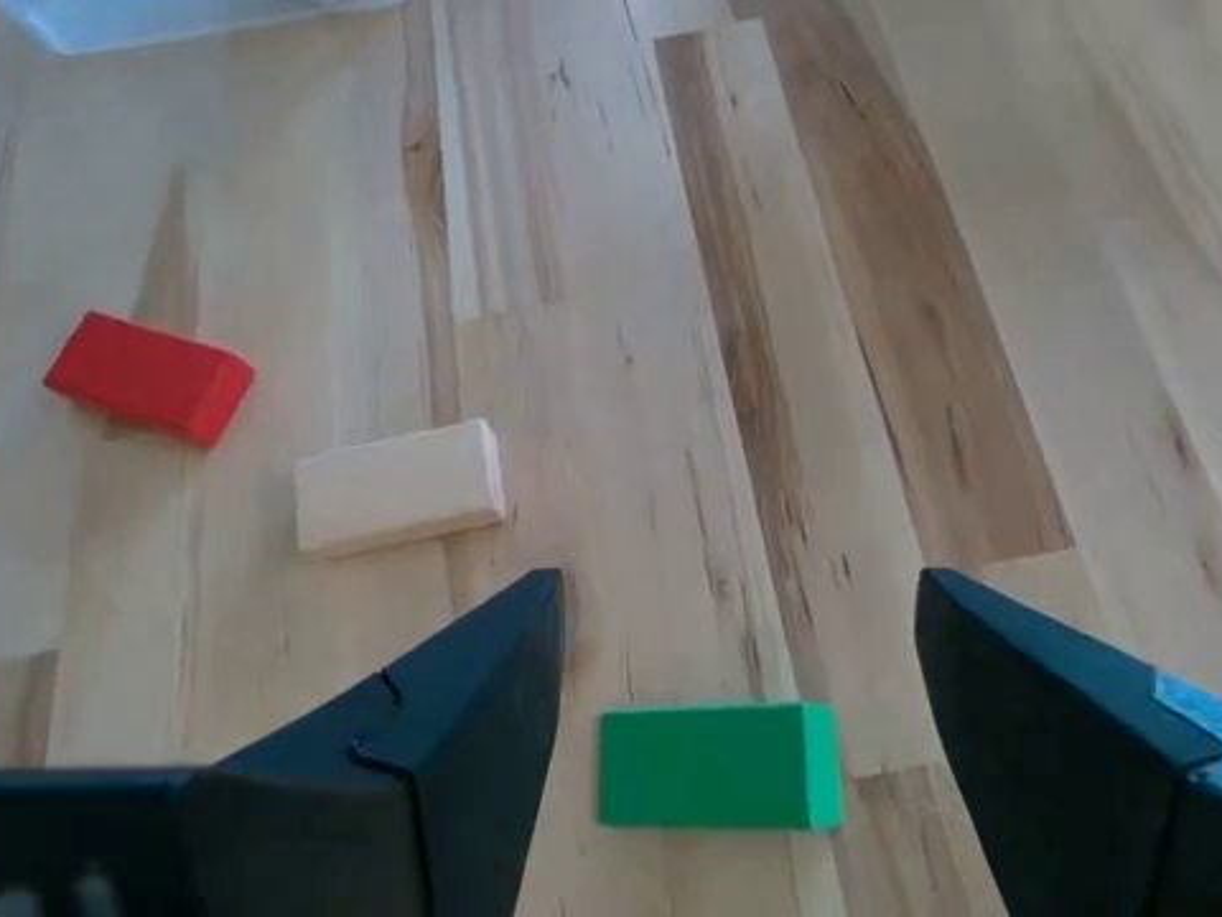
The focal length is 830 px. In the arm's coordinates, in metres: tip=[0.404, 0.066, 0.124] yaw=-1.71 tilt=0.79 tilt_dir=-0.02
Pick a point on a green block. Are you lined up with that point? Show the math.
Green block: at (721, 765)
Going straight down, the gripper lands at: (769, 712)
Error right in the picture ≈ -0.012 m
Error up in the picture ≈ -0.012 m
Picture right, in the arm's axes = (cos(yaw), sin(yaw)) = (cos(-1.71), sin(-1.71)) = (-0.139, -0.990)
Picture up, in the arm's axes = (-sin(yaw), cos(yaw)) = (0.990, -0.139)
Move = error right · picture right + error up · picture up = -0.012 · (-0.139, -0.990) + (-0.012) · (0.990, -0.139) = (-0.010, 0.014) m
New position = tip + move = (0.404, 0.066) + (-0.010, 0.014) = (0.394, 0.080) m
Distance to move = √((-0.010)² + 0.014²) = 0.017 m
Lined up (within 0.02 m)? 0.017 < 0.02, so yes
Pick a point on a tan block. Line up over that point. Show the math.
Tan block: at (398, 490)
Going straight down, the gripper lands at: (769, 712)
Error right in the picture ≈ -0.109 m
Error up in the picture ≈ 0.066 m
Picture right, in the arm's axes = (cos(yaw), sin(yaw)) = (cos(-1.71), sin(-1.71)) = (-0.139, -0.990)
Picture up, in the arm's axes = (-sin(yaw), cos(yaw)) = (0.990, -0.139)
Move = error right · picture right + error up · picture up = -0.109 · (-0.139, -0.990) + 0.066 · (0.990, -0.139) = (0.080, 0.099) m
New position = tip + move = (0.404, 0.066) + (0.080, 0.099) = (0.484, 0.165) m
Distance to move = √(0.080² + 0.099²) = 0.127 m
Already lined up (within 0.02 m)? 0.127 ≥ 0.02, so no
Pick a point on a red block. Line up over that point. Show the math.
Red block: at (146, 375)
Going straight down, the gripper lands at: (769, 712)
Error right in the picture ≈ -0.201 m
Error up in the picture ≈ 0.110 m
Picture right, in the arm's axes = (cos(yaw), sin(yaw)) = (cos(-1.71), sin(-1.71)) = (-0.139, -0.990)
Picture up, in the arm's axes = (-sin(yaw), cos(yaw)) = (0.990, -0.139)
Move = error right · picture right + error up · picture up = -0.201 · (-0.139, -0.990) + 0.110 · (0.990, -0.139) = (0.137, 0.184) m
New position = tip + move = (0.404, 0.066) + (0.137, 0.184) = (0.541, 0.250) m
Distance to move = √(0.137² + 0.184²) = 0.229 m
Already lined up (within 0.02 m)? 0.229 ≥ 0.02, so no
